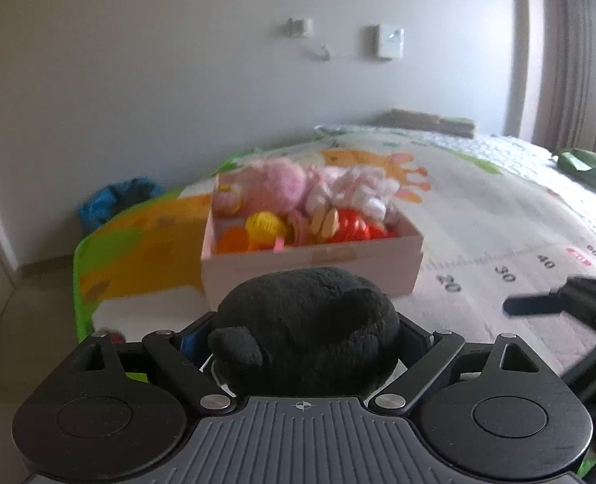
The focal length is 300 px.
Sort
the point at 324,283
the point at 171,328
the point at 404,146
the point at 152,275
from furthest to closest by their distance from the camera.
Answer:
the point at 404,146, the point at 152,275, the point at 171,328, the point at 324,283

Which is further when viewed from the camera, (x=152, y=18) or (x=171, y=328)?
(x=152, y=18)

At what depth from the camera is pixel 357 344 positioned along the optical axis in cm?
9.4

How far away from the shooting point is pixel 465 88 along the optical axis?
128.0 cm

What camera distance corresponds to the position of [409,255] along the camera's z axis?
0.845ft

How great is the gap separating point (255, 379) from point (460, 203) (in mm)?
504

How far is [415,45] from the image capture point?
1094mm

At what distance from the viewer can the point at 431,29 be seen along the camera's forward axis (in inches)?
41.86

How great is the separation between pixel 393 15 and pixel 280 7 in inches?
20.32

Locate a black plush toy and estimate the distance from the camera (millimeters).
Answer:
[305,327], 95 millimeters

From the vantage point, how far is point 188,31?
2.727 feet

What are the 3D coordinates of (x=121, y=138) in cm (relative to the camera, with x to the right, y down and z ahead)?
(-68.6, -40.0, 95.2)

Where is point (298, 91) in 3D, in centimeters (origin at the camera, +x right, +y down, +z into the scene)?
(0.1, -60.4, 108.7)

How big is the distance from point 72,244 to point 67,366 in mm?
1395

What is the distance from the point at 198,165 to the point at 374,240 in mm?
1018

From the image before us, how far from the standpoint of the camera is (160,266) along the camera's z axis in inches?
12.47

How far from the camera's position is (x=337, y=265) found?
24.7cm

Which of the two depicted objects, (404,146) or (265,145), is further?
(265,145)

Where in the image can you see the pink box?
(313, 261)
